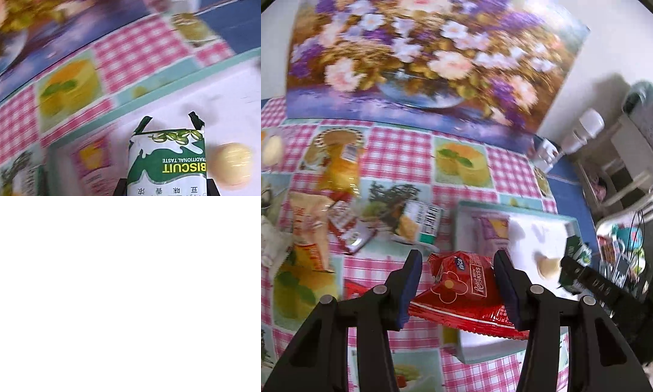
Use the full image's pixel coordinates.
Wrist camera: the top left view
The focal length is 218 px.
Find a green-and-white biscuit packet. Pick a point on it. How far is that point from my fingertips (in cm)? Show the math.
Where the fingertips would meet: at (165, 186), depth ~ 12.9 cm
Green-and-white biscuit packet: at (167, 189), depth ~ 10.1 cm
Ahead = object depth - fingertip depth = 10.1 - 12.9 = -2.8 cm
Right of the fingertips ~ 0.1 cm
Down from the fingertips ~ -0.7 cm
Distance = sqrt(ahead**2 + right**2 + down**2) = sqrt((-2.8)**2 + 0.1**2 + (-0.7)**2) = 2.9 cm
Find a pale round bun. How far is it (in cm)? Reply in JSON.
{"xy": [231, 166], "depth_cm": 17.7}
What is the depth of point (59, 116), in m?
0.287
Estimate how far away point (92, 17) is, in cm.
30.9
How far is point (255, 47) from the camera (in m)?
0.266
